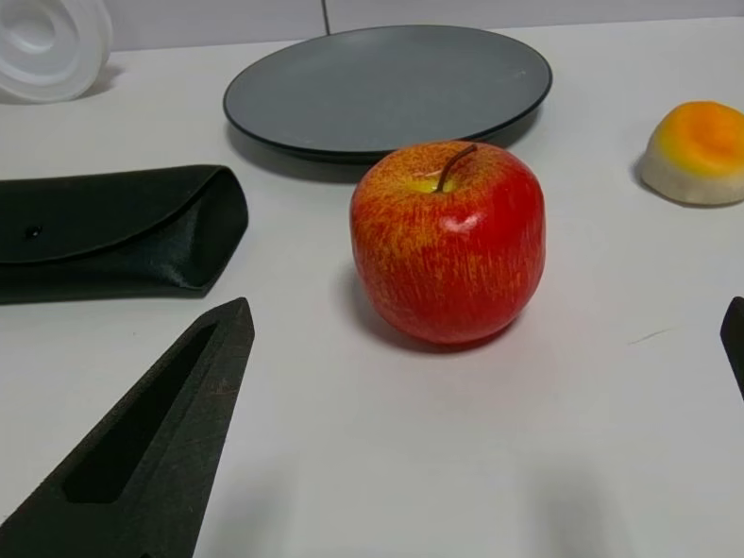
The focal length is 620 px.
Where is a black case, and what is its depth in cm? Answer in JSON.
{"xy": [59, 232], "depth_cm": 29.7}
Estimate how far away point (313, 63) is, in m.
0.499
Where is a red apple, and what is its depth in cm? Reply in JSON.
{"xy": [446, 241], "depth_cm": 21.9}
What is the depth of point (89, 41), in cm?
47.9
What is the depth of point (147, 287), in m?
0.296
